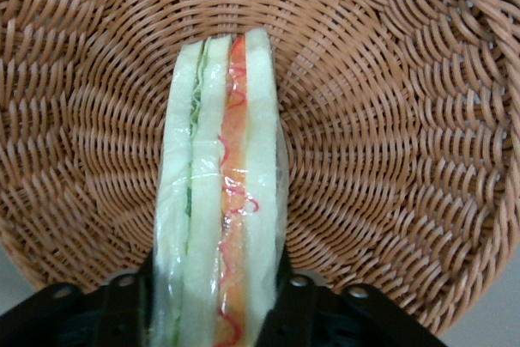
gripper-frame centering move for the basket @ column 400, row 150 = 10.2 cm to the right, then 4.3 cm up
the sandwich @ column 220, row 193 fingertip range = 5.2 cm
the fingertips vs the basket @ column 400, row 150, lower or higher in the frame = lower
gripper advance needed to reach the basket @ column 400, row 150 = 3.8 cm
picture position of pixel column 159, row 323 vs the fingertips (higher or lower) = lower
